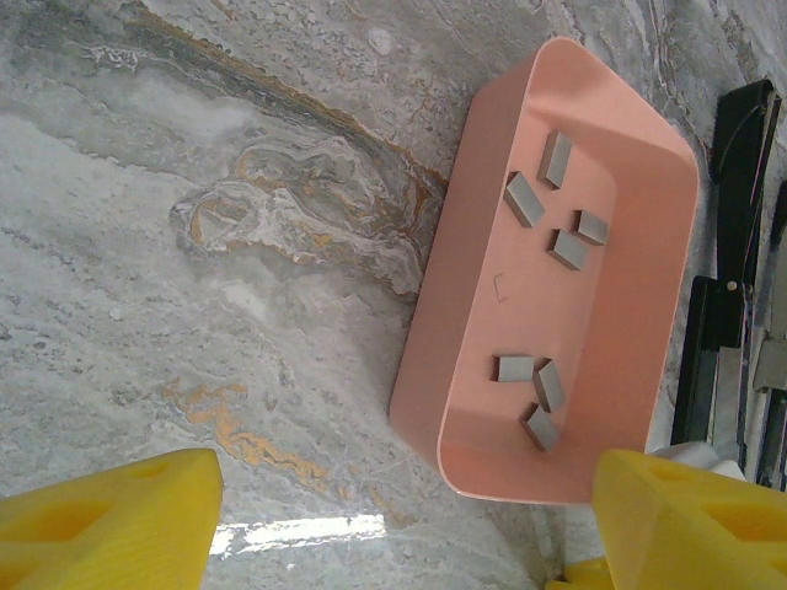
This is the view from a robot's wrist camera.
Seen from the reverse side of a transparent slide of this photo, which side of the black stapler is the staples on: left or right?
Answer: right
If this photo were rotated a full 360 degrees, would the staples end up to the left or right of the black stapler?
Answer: left
